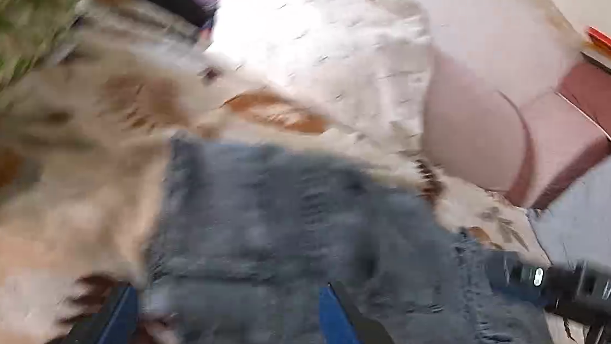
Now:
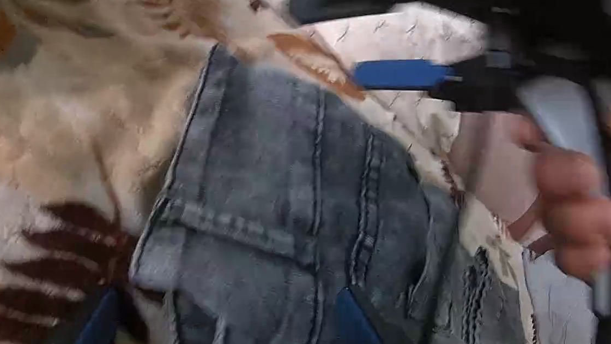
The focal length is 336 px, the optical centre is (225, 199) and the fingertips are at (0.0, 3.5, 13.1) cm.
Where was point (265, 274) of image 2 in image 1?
[236, 293]
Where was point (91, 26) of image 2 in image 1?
[76, 142]
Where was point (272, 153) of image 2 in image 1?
[231, 208]
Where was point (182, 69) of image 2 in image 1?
[155, 159]
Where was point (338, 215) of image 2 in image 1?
[289, 239]
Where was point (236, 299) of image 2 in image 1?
[217, 314]
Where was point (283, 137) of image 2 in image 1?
[237, 194]
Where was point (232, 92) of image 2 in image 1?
[194, 169]
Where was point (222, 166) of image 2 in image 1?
[195, 226]
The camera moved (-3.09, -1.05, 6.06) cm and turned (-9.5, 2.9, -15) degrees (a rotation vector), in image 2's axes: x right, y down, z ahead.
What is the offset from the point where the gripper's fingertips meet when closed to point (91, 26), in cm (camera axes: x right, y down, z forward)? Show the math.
Same point in image 1: (76, 142)
Lens distortion: too large to triangulate
Depth ≈ 21.1 cm
Right of the camera ≈ -9.9 cm
Down from the camera ≈ -12.8 cm
From the fingertips = (right, down, depth) - fingertips = (-9.9, -12.8, 21.1) - (0.0, 3.5, 13.1) = (-9.9, -16.3, 8.0) cm
Between the fingers? no
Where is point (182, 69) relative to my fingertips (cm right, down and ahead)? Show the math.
Same point in image 1: (155, 159)
Lens distortion: small
Without the rotation = (155, 159) rotated by (9.5, -2.9, 15) degrees = (155, 80)
Shift in x = 155 - 182 = -27 px
Pixels from centre = 155 - 225 = -70 px
Depth = (focal length · move right - pixels from centre · move ahead) / shift = (336 · (-3.09) - (-70) · 6.06) / (-27) = (-1038.24 - (-424.2)) / (-27) = -614.04 / (-27) = 22.7 cm
Right of the camera ≈ -3.1 cm
Down from the camera ≈ -9.3 cm
From the fingertips = (right, down, depth) - fingertips = (-3.1, -9.3, 22.7) - (0.0, 3.5, 13.1) = (-3.1, -12.8, 9.6) cm
Between the fingers? no
